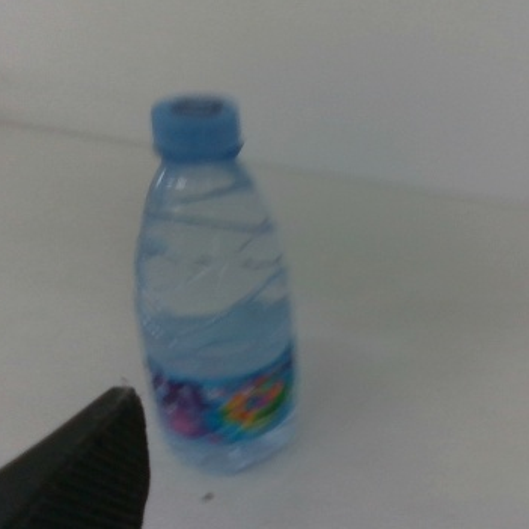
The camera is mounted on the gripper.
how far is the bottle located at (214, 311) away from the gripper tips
5.9 inches
